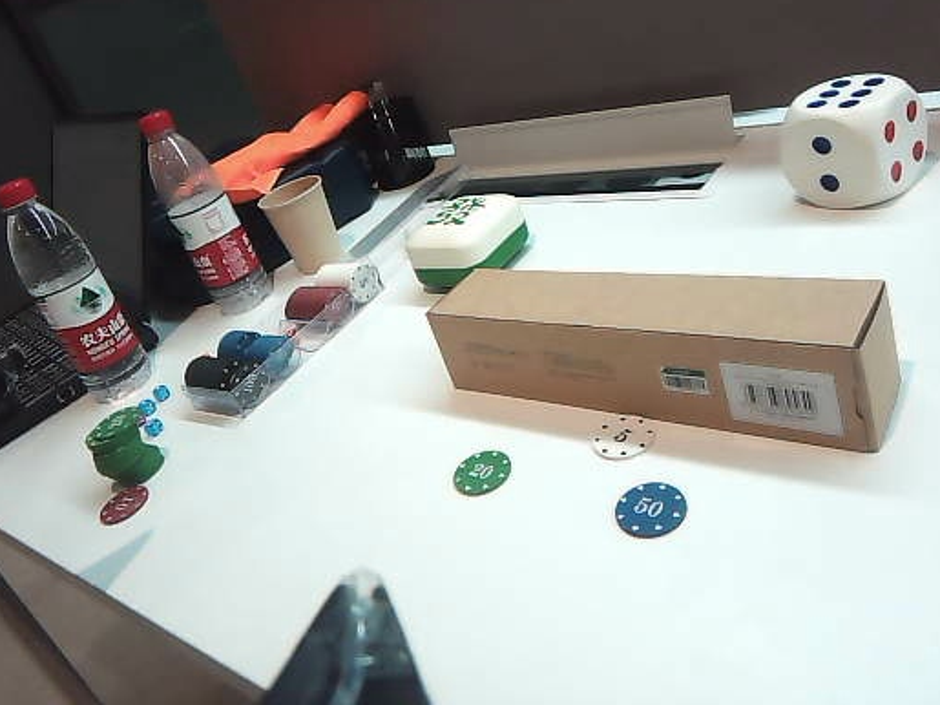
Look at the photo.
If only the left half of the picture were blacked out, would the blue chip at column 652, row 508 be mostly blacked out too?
no
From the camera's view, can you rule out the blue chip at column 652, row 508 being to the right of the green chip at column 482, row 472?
no
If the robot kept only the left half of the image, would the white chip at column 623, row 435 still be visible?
no
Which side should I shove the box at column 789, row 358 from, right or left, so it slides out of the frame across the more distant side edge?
right
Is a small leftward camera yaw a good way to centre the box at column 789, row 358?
no
